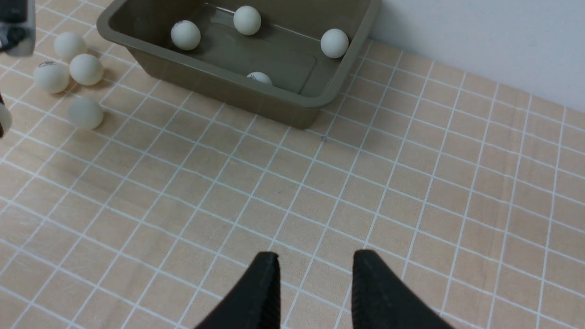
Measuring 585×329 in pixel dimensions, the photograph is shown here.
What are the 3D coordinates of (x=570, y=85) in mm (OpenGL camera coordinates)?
(375, 107, -570)

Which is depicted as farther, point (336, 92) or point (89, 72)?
point (89, 72)

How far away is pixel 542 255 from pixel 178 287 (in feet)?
1.320

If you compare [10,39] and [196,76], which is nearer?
[10,39]

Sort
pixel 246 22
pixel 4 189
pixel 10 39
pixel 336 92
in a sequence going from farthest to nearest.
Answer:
1. pixel 246 22
2. pixel 4 189
3. pixel 336 92
4. pixel 10 39

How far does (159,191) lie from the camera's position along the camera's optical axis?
509 mm

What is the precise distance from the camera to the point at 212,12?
2.197ft

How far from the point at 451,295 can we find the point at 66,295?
400 mm

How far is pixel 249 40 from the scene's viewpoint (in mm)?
640

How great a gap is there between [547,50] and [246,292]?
0.596m

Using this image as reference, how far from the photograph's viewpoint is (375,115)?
57.7 cm

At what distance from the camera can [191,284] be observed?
450 mm

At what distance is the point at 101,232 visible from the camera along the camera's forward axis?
481mm

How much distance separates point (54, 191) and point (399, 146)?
0.423m

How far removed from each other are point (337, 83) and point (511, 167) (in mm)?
253

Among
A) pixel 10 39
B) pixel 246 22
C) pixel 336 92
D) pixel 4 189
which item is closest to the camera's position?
pixel 10 39

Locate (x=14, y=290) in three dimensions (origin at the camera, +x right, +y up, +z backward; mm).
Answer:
(-287, -130, -446)

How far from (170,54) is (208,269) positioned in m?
0.248

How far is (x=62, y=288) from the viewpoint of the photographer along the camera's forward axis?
447 millimetres

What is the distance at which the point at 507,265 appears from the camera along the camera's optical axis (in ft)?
1.536

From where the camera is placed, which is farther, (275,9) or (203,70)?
(275,9)

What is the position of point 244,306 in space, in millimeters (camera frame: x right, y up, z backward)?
(-10, -29, -86)

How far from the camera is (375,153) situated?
54.3 cm
